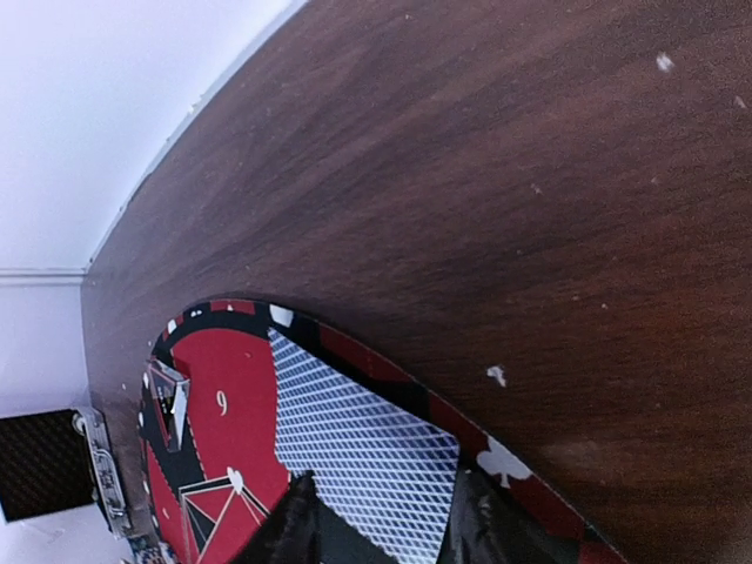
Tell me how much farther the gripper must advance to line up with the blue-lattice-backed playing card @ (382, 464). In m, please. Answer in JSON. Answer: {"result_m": 0.019}
